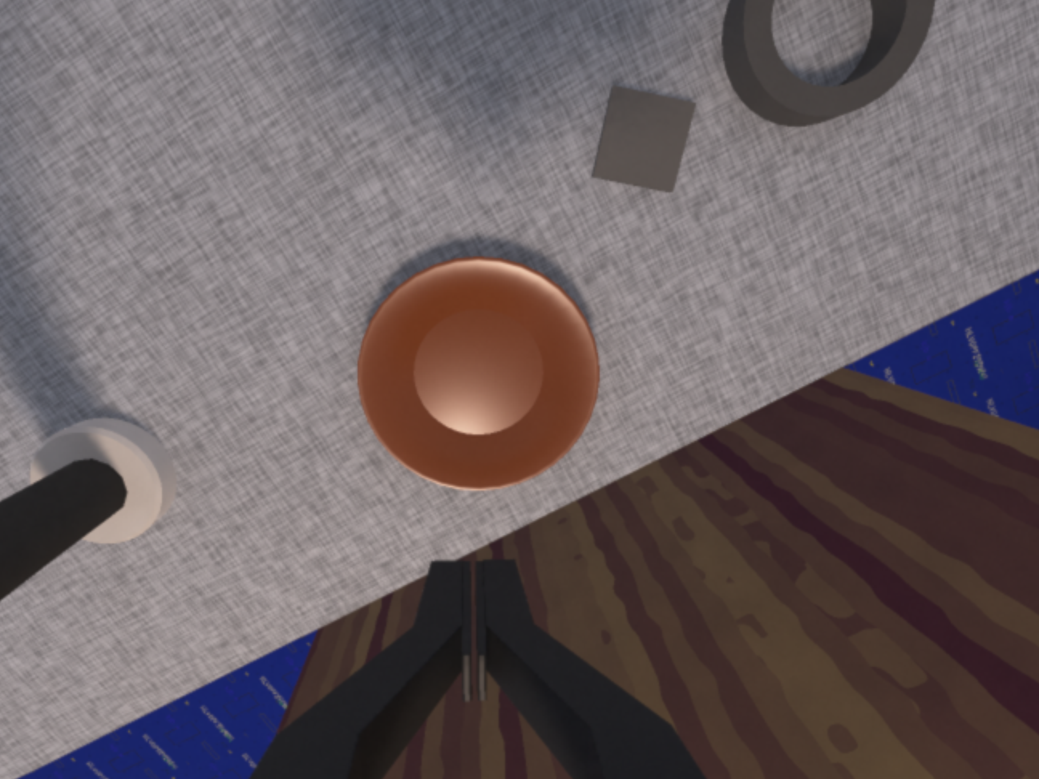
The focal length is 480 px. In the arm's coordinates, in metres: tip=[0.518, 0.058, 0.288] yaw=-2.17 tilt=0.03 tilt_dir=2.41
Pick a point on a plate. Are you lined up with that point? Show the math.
Plate: at (478, 374)
Where the gripper would land: (471, 368)
Gap right in the image ≈ 0.004 m
Gap up in the image ≈ -0.004 m
Image right, in the arm's axes = (cos(yaw), sin(yaw)) = (cos(-2.17), sin(-2.17)) = (-0.564, -0.826)
Image up, in the arm's axes = (-sin(yaw), cos(yaw)) = (0.826, -0.564)
Move = gap right × image right + gap up × image up = 0.004 × (-0.564, -0.826) + (-0.004) × (0.826, -0.564) = (-0.006, -0.001) m
Target = tip + move = (0.518, 0.058) + (-0.006, -0.001) = (0.512, 0.057) m
Length of the move = √((-0.006)² + (-0.001)²) = 0.006 m
Lined up (within 0.02 m)? 0.006 < 0.02, so yes
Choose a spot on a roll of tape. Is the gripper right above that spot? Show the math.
Roll of tape: at (890, 42)
Where the gripper would land: (471, 368)
Gap right in the image ≈ 0.243 m
Gap up in the image ≈ 0.196 m
Image right, in the arm's axes = (cos(yaw), sin(yaw)) = (cos(-2.17), sin(-2.17)) = (-0.564, -0.826)
Image up, in the arm's axes = (-sin(yaw), cos(yaw)) = (0.826, -0.564)
Move = gap right × image right + gap up × image up = 0.243 × (-0.564, -0.826) + 0.196 × (0.826, -0.564) = (0.025, -0.311) m
Target = tip + move = (0.518, 0.058) + (0.025, -0.311) = (0.543, -0.253) m
Length of the move = √(0.025² + (-0.311)²) = 0.312 m
Lined up (within 0.02 m)? 0.312 ≥ 0.02, so no
